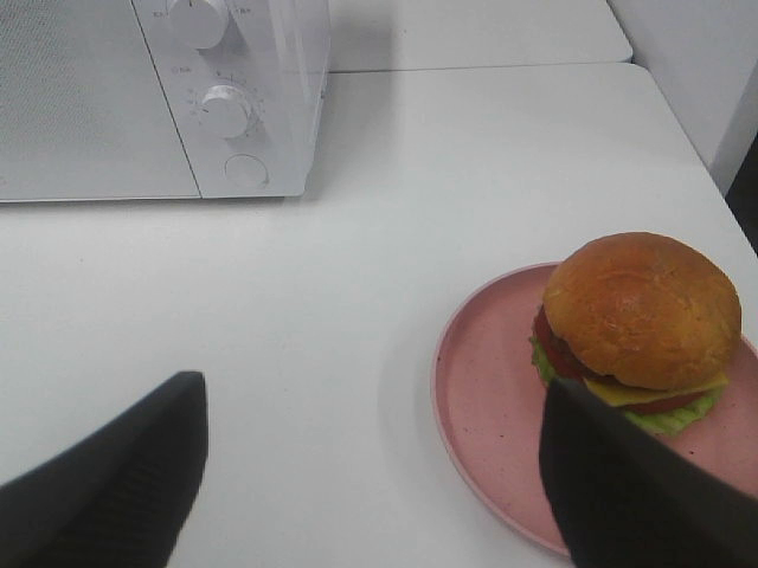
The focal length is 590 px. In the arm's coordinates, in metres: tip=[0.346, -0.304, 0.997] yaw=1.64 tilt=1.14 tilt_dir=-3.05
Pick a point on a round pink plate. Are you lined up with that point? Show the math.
Round pink plate: at (486, 408)
Spot straight below the gripper: below the image
Error right in the image ≈ 0.062 m
Error up in the image ≈ 0.136 m
Image right, in the arm's axes = (cos(yaw), sin(yaw)) = (cos(1.64), sin(1.64)) = (-0.069, 0.998)
Image up, in the arm's axes = (-sin(yaw), cos(yaw)) = (-0.998, -0.069)
Move = error right × image right + error up × image up = 0.062 × (-0.069, 0.998) + 0.136 × (-0.998, -0.069) = (-0.140, 0.052) m
Goal = tip + move = (0.346, -0.304) + (-0.140, 0.052) = (0.206, -0.252) m
Length of the move = √((-0.140)² + 0.052²) = 0.149 m
Lined up (within 0.02 m)? 0.149 ≥ 0.02, so no
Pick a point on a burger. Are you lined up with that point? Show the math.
Burger: at (640, 326)
Spot straight below the gripper: below the image
Error right in the image ≈ 0.135 m
Error up in the image ≈ 0.134 m
Image right, in the arm's axes = (cos(yaw), sin(yaw)) = (cos(1.64), sin(1.64)) = (-0.069, 0.998)
Image up, in the arm's axes = (-sin(yaw), cos(yaw)) = (-0.998, -0.069)
Move = error right × image right + error up × image up = 0.135 × (-0.069, 0.998) + 0.134 × (-0.998, -0.069) = (-0.143, 0.125) m
Goal = tip + move = (0.346, -0.304) + (-0.143, 0.125) = (0.203, -0.179) m
Length of the move = √((-0.143)² + 0.125²) = 0.190 m
Lined up (within 0.02 m)? 0.190 ≥ 0.02, so no
